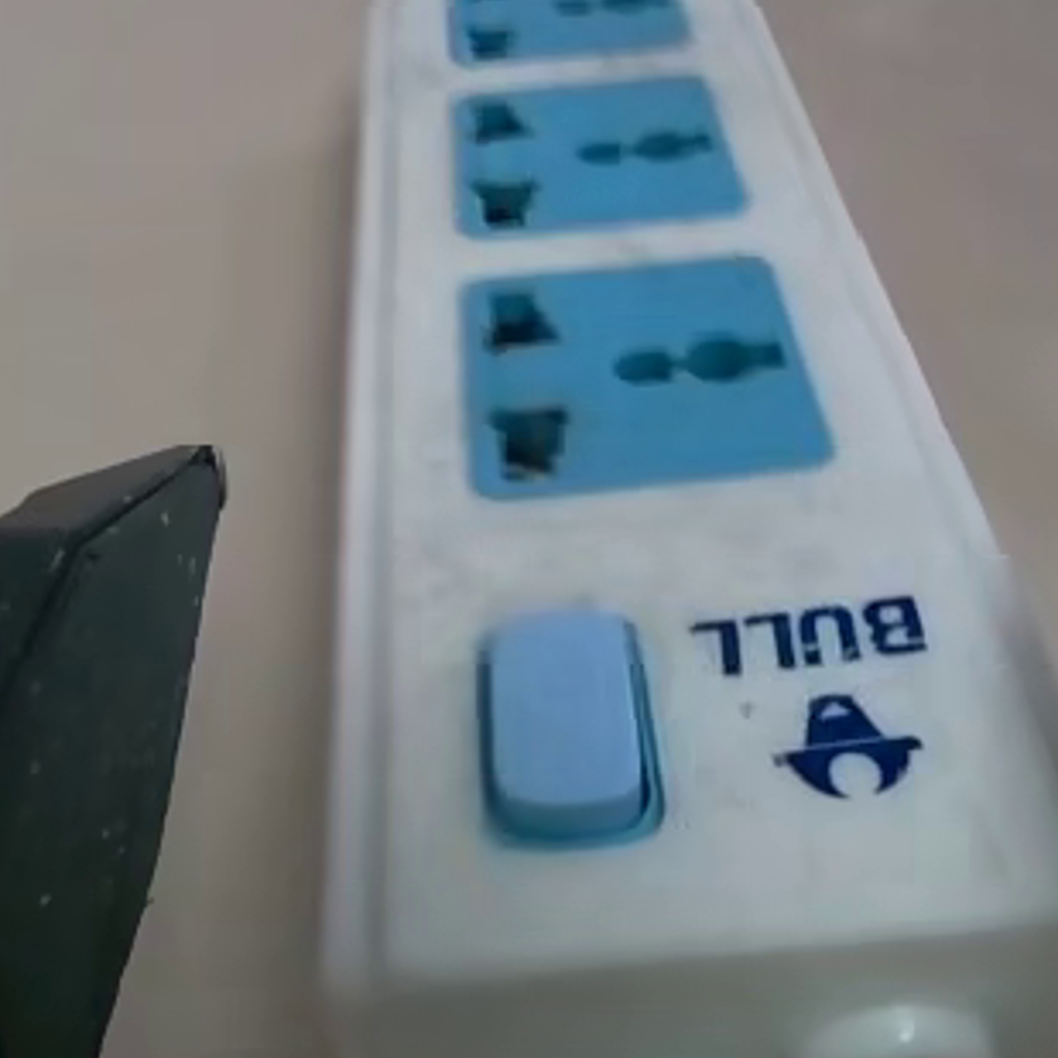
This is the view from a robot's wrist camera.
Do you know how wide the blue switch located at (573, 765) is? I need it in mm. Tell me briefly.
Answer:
Approximately 12 mm.
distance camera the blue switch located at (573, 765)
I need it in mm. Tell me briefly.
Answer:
Looks like 98 mm.
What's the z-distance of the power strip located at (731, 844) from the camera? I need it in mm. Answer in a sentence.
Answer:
Its depth is about 96 mm.
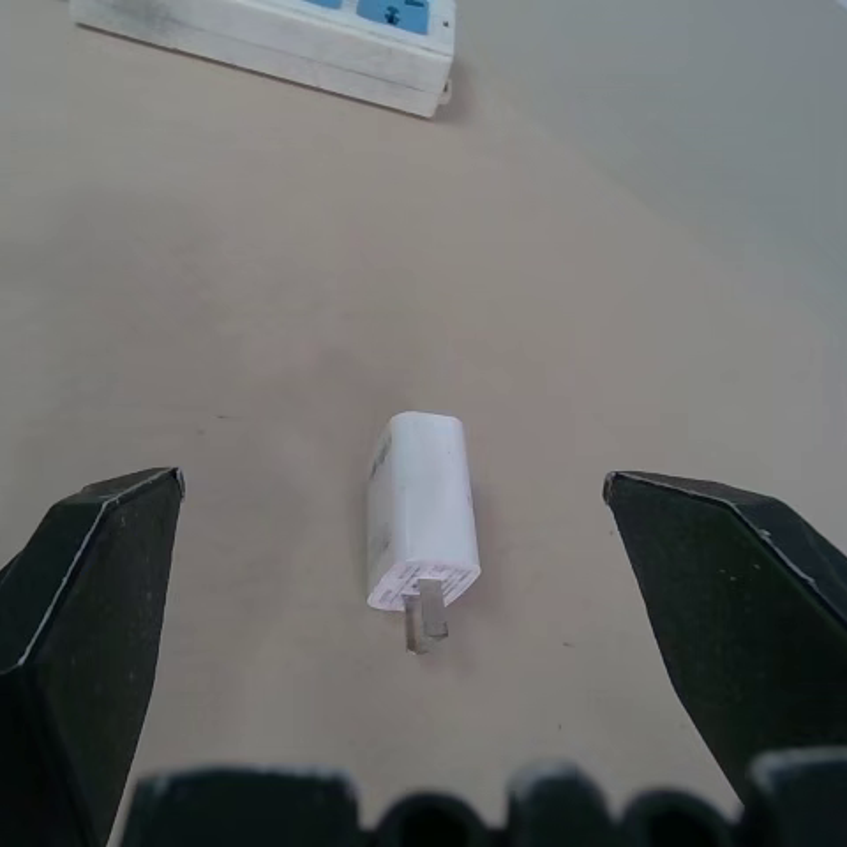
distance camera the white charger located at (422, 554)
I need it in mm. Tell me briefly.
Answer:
Looks like 175 mm.
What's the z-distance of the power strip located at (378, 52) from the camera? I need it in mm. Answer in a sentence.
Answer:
Its depth is about 301 mm.
